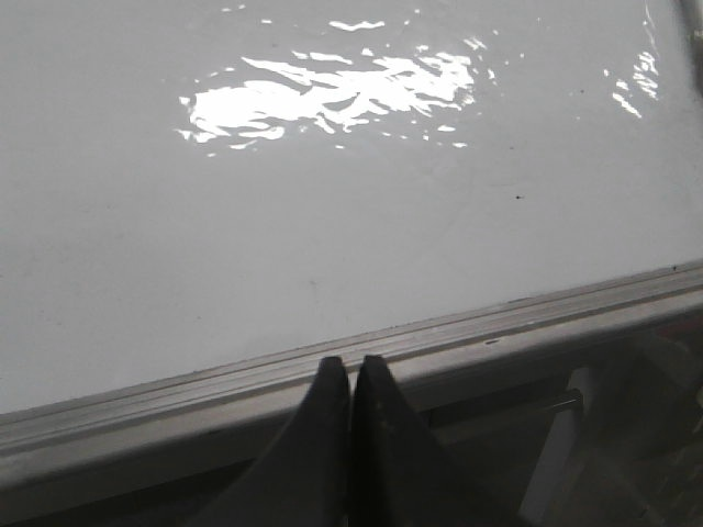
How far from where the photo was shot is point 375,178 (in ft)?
0.626

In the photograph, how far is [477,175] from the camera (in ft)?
0.657

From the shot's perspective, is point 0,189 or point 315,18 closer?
point 0,189

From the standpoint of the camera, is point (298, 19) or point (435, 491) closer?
point (435, 491)

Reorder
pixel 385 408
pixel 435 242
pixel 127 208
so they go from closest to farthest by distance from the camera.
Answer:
pixel 385 408, pixel 127 208, pixel 435 242

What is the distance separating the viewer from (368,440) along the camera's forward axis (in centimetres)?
8.6

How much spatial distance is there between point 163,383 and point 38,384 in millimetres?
33

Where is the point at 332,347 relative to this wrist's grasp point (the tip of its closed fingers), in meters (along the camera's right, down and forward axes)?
(-0.006, 0.001, 0.058)

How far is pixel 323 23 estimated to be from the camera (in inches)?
7.85

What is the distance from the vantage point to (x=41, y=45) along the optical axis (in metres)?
0.174

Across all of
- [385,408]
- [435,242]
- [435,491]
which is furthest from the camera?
[435,242]

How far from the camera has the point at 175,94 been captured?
0.182 meters

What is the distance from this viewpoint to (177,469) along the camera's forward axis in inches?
6.35

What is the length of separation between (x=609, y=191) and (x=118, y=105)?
0.591ft

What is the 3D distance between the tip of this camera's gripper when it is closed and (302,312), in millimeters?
62

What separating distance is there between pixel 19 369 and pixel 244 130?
9.8 cm

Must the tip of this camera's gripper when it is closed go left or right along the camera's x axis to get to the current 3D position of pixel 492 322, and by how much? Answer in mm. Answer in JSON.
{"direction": "right", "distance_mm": 49}

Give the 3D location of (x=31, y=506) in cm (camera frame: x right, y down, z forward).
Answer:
(-8.9, 7.4, 15.2)

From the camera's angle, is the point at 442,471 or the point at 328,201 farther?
the point at 328,201

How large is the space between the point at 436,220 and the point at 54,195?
0.124 meters

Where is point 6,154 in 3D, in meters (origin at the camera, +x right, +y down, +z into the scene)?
(-0.105, -0.026, 0.165)

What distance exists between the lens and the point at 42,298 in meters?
0.159

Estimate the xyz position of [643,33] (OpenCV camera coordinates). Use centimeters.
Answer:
(12.3, -8.8, 23.1)

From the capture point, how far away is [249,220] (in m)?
0.178

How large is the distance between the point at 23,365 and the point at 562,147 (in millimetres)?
197

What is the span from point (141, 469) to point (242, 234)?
7.5cm

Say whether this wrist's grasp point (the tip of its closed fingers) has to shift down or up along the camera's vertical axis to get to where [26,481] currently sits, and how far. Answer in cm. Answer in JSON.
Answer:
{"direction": "down", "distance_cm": 3.1}
